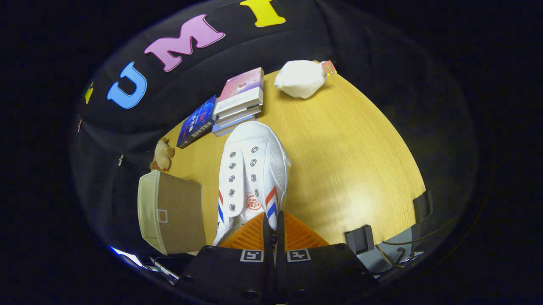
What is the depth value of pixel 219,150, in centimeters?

Pixel 219,150 sits about 45.0 cm away.

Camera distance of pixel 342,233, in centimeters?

Approximately 22.1 cm.

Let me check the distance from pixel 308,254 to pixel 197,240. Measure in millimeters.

It's about 406 mm.

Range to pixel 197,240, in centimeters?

Around 29.2 cm.

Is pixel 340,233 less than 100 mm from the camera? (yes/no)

no

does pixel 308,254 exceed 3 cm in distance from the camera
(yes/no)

yes

